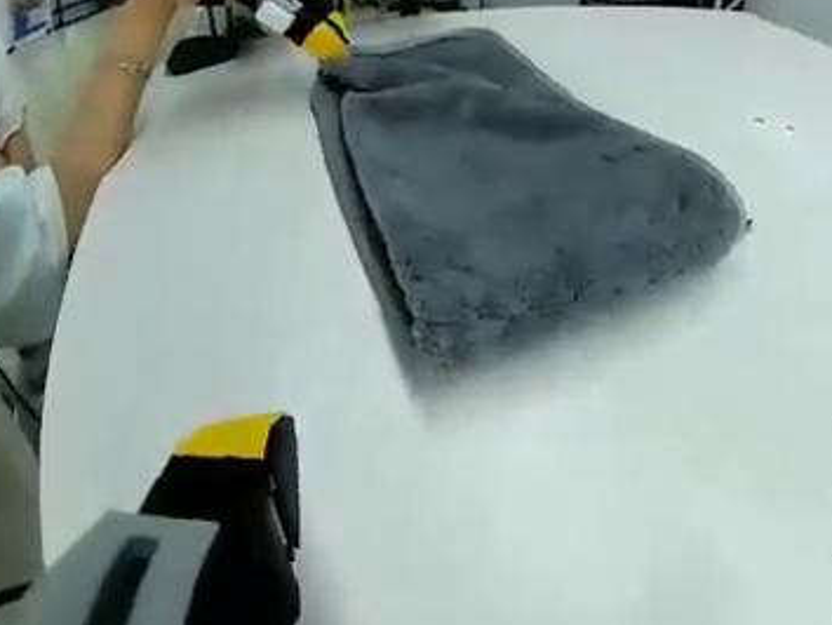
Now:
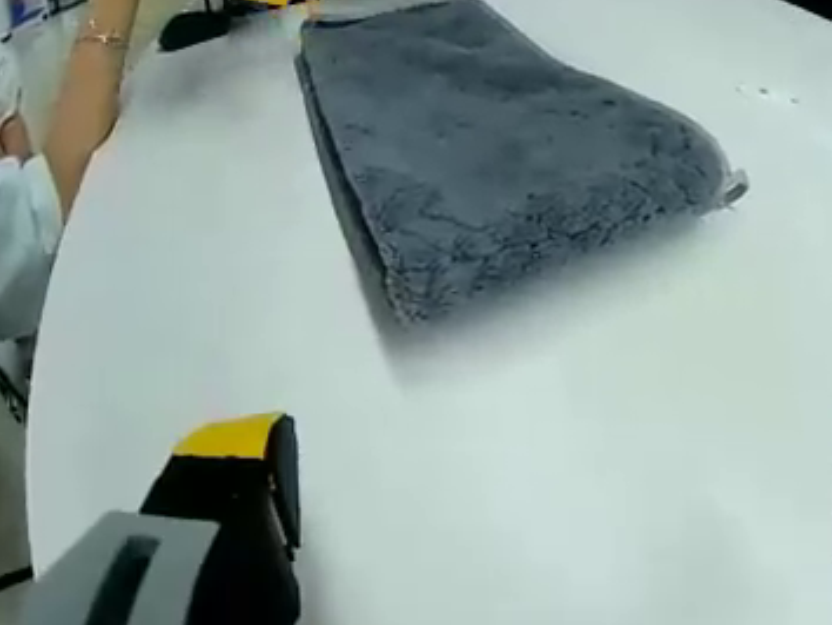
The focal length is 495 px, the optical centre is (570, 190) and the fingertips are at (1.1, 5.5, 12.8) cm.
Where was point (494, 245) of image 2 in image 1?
[521, 304]
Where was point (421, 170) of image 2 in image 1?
[448, 216]
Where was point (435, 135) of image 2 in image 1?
[461, 179]
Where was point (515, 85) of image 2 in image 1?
[539, 129]
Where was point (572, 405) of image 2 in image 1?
[587, 445]
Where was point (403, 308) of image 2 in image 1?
[430, 361]
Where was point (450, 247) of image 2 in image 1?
[477, 303]
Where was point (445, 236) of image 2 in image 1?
[473, 290]
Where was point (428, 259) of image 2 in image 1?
[457, 314]
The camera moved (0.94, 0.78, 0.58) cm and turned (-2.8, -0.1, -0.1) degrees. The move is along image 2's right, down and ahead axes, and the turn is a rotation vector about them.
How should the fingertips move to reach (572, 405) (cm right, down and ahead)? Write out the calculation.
Match in image 1: (587, 445)
Lens distortion: too large to triangulate
Estimated depth ≈ 17.5 cm
Right of the camera ≈ 0.1 cm
Down from the camera ≈ 8.1 cm
Offset = (right, down, depth) − fingertips = (0.1, 8.1, 17.5) − (1.1, 5.5, 12.8) = (-1.0, 2.6, 4.7) cm
Would the fingertips close on that exact spot? no
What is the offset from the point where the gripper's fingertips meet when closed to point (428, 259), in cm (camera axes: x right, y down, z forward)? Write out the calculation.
Match in image 1: (457, 314)
Lens distortion: small
With the camera's turn undone = (457, 314) rotated by (2.8, 0.1, 0.1) degrees = (459, 288)
Parallax in x = 459 − 428 = 31 px
Pixels from centre = 459 − 570 = -111 px
Depth = (focal length × move right − pixels from centre × move ahead) ÷ parallax = (495 × 0.94 − (-111) × 0.58) ÷ 31 = (465.3 − (-64.38)) ÷ 31 = 529.68 ÷ 31 = 17.1 cm
Right of the camera ≈ -5.1 cm
Down from the camera ≈ 2.5 cm
Offset = (right, down, depth) − fingertips = (-5.1, 2.5, 17.1) − (1.1, 5.5, 12.8) = (-6.2, -3.0, 4.3) cm
Would the fingertips close on that exact spot? no
